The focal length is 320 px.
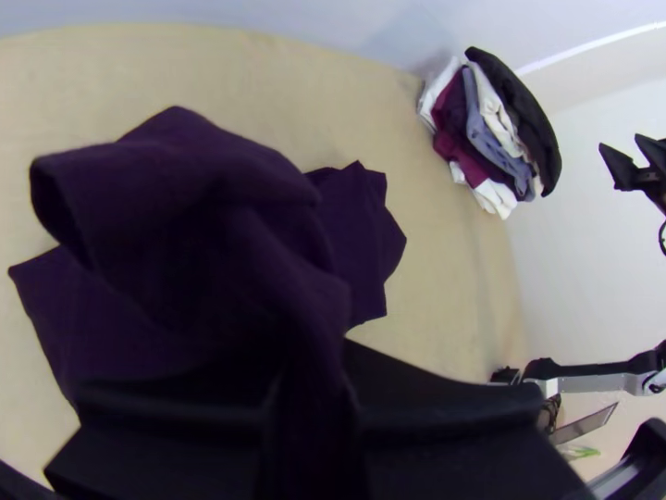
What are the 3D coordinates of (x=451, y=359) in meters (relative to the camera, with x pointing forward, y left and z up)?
(0.485, -0.201, -0.181)

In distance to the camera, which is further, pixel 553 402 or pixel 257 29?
pixel 553 402

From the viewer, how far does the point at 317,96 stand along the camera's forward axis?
0.39 metres

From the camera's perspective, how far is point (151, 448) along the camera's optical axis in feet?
0.11

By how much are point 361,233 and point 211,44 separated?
11.40 inches

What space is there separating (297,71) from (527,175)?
479 mm

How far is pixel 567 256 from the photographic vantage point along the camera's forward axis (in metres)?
0.97

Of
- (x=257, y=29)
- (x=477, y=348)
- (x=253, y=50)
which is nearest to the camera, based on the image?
(x=253, y=50)

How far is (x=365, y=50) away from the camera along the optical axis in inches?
22.83

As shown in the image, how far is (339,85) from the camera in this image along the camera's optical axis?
0.42 metres

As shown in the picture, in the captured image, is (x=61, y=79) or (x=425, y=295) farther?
(x=425, y=295)

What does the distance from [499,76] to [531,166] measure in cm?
20.8

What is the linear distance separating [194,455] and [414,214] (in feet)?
1.56

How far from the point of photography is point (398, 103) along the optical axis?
1.703 feet

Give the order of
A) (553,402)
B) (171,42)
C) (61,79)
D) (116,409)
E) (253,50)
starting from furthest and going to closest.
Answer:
(553,402) > (253,50) > (171,42) > (61,79) > (116,409)

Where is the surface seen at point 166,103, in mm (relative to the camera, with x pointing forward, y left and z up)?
(259, 161, 146)

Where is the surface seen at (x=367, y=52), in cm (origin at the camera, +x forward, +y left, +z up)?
(58.9, -8.2, 42.3)

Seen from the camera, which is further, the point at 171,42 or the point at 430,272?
the point at 430,272

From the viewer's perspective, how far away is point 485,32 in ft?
1.90

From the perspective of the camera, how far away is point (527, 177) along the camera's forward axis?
550 mm

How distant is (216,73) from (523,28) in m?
0.76

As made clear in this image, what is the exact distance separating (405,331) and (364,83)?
38.6 centimetres

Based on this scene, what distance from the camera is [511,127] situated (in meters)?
0.46
